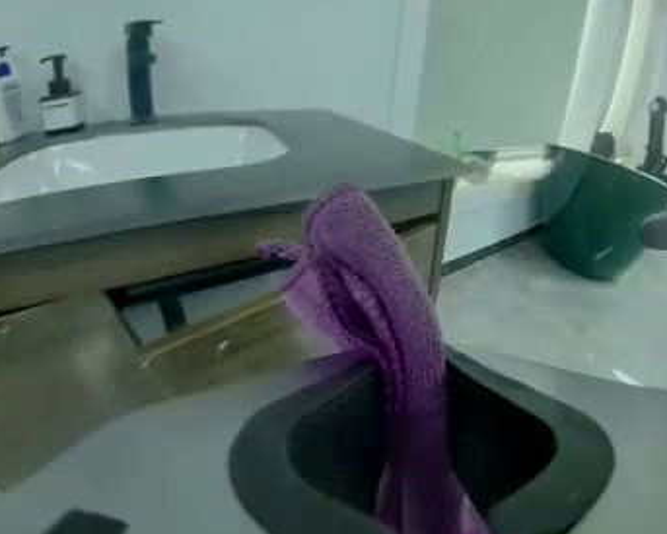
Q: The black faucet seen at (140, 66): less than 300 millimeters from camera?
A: No.
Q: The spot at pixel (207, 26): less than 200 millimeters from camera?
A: No.
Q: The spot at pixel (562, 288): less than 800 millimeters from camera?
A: No.
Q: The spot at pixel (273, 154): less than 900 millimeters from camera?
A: Yes.
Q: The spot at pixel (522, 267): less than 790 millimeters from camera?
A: No.
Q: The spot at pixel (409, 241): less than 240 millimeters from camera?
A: No.
